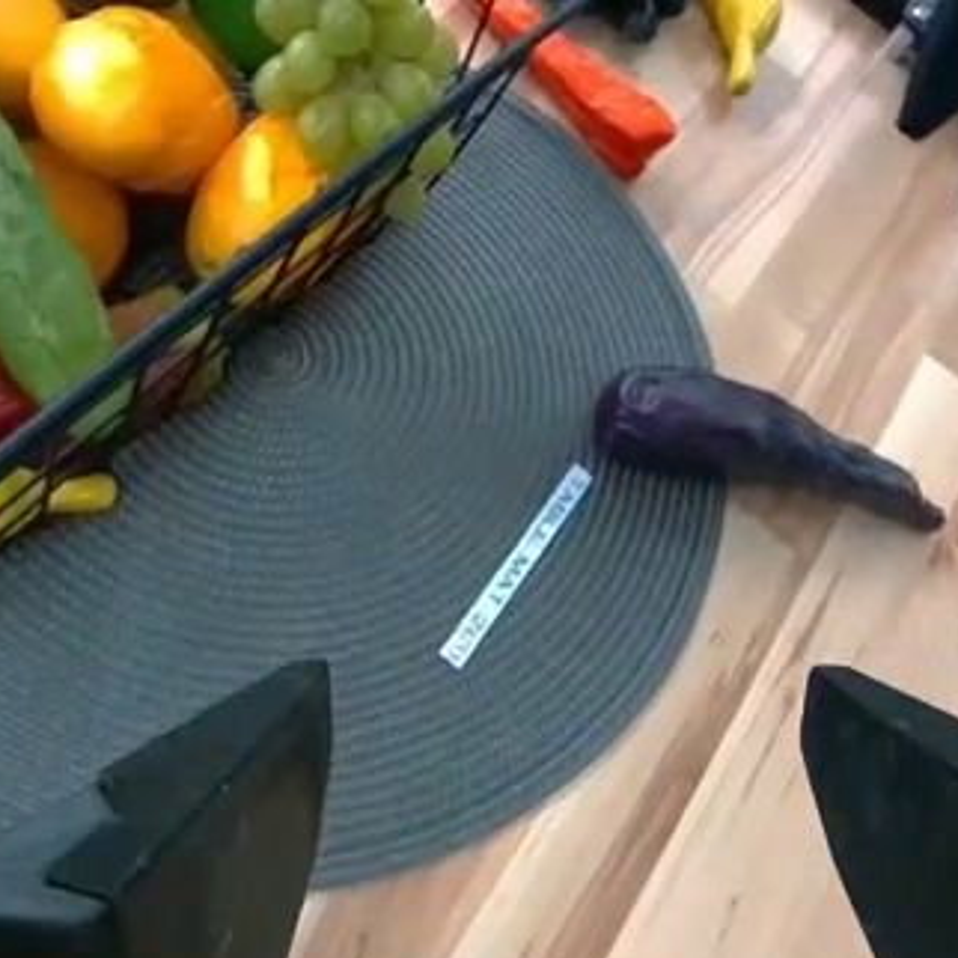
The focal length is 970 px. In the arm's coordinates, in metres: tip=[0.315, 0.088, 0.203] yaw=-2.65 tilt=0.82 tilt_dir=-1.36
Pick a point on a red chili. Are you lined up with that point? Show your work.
Red chili: at (590, 96)
Going straight down, the gripper lands at: (337, 887)
Error right in the image ≈ 0.086 m
Error up in the image ≈ 0.334 m
Image right, in the arm's axes = (cos(yaw), sin(yaw)) = (cos(-2.65), sin(-2.65)) = (-0.882, -0.472)
Image up, in the arm's axes = (-sin(yaw), cos(yaw)) = (0.472, -0.882)
Move = error right × image right + error up × image up = 0.086 × (-0.882, -0.472) + 0.334 × (0.472, -0.882) = (0.082, -0.335) m
New position = tip + move = (0.315, 0.088) + (0.082, -0.335) = (0.397, -0.247) m
Distance to move = √(0.082² + (-0.335)²) = 0.345 m
Lined up (within 0.02 m)? 0.345 ≥ 0.02, so no
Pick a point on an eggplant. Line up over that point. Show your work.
Eggplant: at (751, 447)
Going straight down, the gripper lands at: (337, 887)
Error right in the image ≈ 0.142 m
Error up in the image ≈ 0.160 m
Image right, in the arm's axes = (cos(yaw), sin(yaw)) = (cos(-2.65), sin(-2.65)) = (-0.882, -0.472)
Image up, in the arm's axes = (-sin(yaw), cos(yaw)) = (0.472, -0.882)
Move = error right × image right + error up × image up = 0.142 × (-0.882, -0.472) + 0.160 × (0.472, -0.882) = (-0.050, -0.208) m
New position = tip + move = (0.315, 0.088) + (-0.050, -0.208) = (0.265, -0.120) m
Distance to move = √((-0.050)² + (-0.208)²) = 0.214 m
Lined up before the move (within 0.02 m)? 0.214 ≥ 0.02, so no
